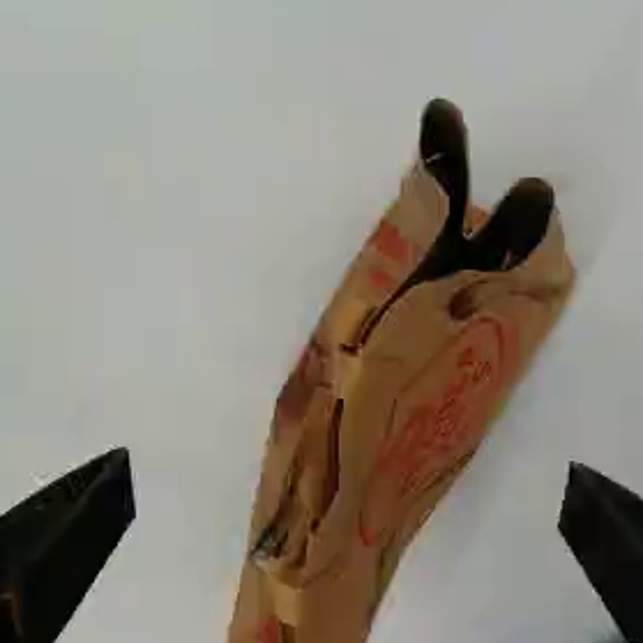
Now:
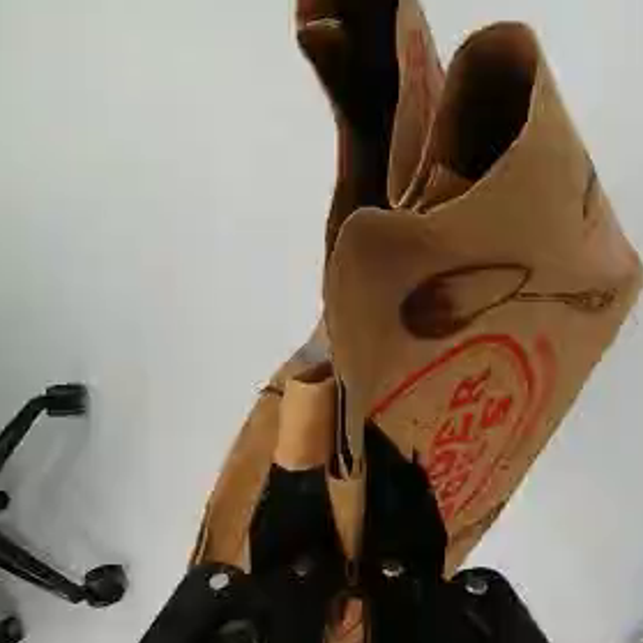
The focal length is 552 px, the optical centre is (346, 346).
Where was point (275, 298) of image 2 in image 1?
[84, 217]
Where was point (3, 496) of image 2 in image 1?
out of view
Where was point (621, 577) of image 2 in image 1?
out of view
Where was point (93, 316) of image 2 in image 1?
out of view
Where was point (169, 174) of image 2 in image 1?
out of view
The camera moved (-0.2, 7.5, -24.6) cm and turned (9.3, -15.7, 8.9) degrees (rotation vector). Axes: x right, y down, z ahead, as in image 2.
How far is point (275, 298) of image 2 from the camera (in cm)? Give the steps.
Match in image 1: (84, 217)
Lens distortion: small
With the camera's turn undone = (84, 217) rotated by (-9.3, 15.7, -8.9) degrees = (246, 342)
Shift in y = 342 - 298 = 44 px
Pixels from centre = 342 - 346 = -4 px
Depth = (focal length * move down - pixels from centre * move ahead) / shift = (552 * 7.5 - (-4) * (-24.6)) / 44 = (4140 - 98.4) / 44 = 4041.6 / 44 = 91.9 cm
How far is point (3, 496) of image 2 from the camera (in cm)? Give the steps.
Match in image 1: out of view, so can't triangulate
Depth ≈ 121.0 cm
